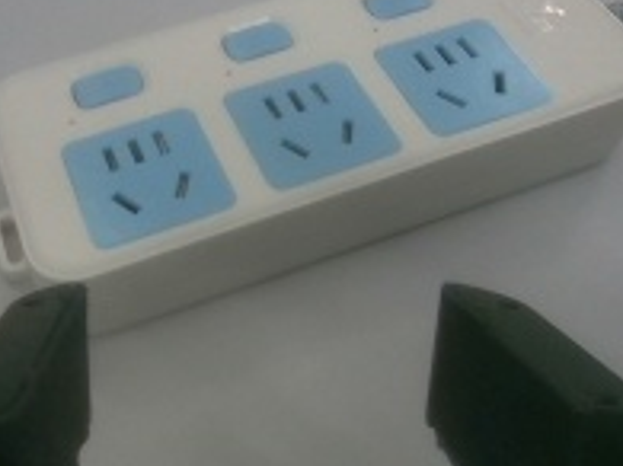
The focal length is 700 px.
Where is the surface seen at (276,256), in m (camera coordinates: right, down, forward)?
(-0.009, 0.006, 0.171)

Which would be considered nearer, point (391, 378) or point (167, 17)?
point (391, 378)

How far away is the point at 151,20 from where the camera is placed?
236 mm

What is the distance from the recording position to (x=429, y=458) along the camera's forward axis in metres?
0.159

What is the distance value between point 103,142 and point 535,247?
115 millimetres

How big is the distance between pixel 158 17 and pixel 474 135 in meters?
0.121

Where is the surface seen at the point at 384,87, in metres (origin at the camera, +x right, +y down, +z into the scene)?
(0.017, -0.036, 0.182)

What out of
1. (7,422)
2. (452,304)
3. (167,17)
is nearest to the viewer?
(7,422)

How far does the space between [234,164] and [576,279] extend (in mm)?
94

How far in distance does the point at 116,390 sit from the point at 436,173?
93 millimetres

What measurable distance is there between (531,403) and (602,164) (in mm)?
150

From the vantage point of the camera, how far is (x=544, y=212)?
202mm

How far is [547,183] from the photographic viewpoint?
20.7 cm

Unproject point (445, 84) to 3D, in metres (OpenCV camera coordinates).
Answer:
(0.032, -0.037, 0.184)

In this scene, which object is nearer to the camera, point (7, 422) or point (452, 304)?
point (7, 422)

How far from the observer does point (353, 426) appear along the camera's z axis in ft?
0.527

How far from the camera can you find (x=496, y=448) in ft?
0.282

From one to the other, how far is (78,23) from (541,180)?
15.5 cm

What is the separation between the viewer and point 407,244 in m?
0.191

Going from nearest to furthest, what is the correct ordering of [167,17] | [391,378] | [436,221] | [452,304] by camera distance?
[452,304] < [391,378] < [436,221] < [167,17]

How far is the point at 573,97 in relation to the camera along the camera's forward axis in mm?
185

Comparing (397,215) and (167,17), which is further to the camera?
(167,17)

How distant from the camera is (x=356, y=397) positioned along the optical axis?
165 mm
